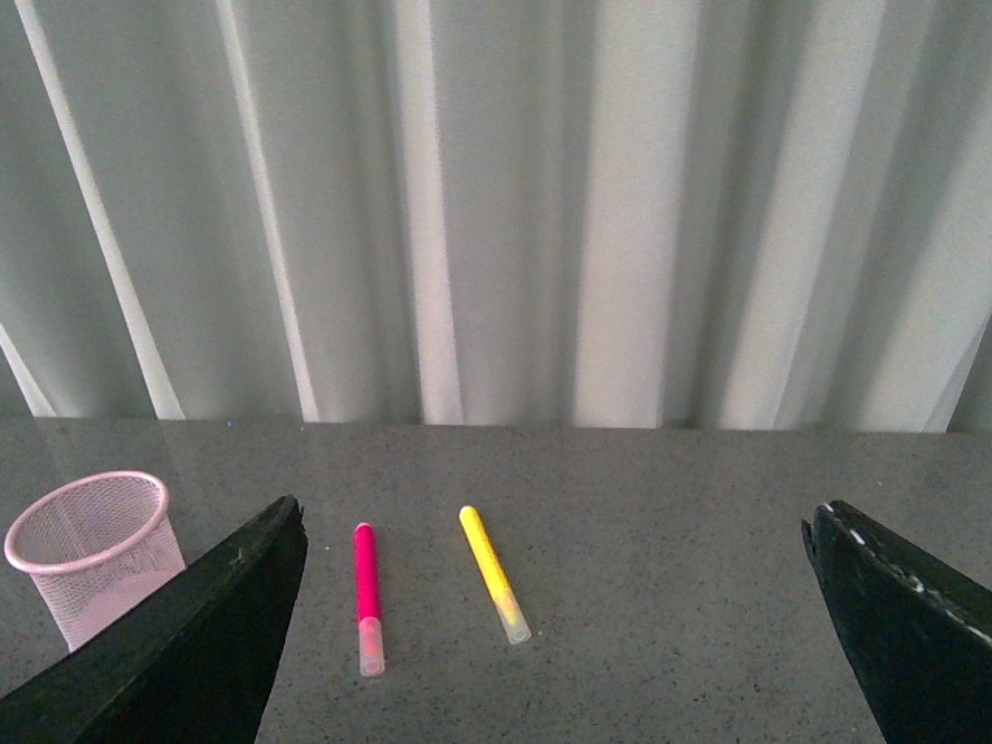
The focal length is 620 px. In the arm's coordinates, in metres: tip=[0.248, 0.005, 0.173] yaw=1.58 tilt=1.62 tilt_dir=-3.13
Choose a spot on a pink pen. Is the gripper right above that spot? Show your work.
Pink pen: pixel (368, 595)
Going straight down, the gripper lands: below the image
Gap right in the image ≈ -0.109 m
Gap up in the image ≈ 0.243 m
Image right, in the arm's axes = (cos(yaw), sin(yaw)) = (cos(1.58), sin(1.58)) = (-0.009, 1.000)
Image up, in the arm's axes = (-sin(yaw), cos(yaw)) = (-1.000, -0.009)
Move = gap right * image right + gap up * image up = -0.109 * (-0.009, 1.000) + 0.243 * (-1.000, -0.009) = (-0.242, -0.111) m
New position = tip + move = (0.248, 0.005) + (-0.242, -0.111) = (0.006, -0.106) m
Length of the move = sqrt((-0.242)^2 + (-0.111)^2) = 0.266 m
Lined up (within 0.02 m)? 0.266 >= 0.02, so no
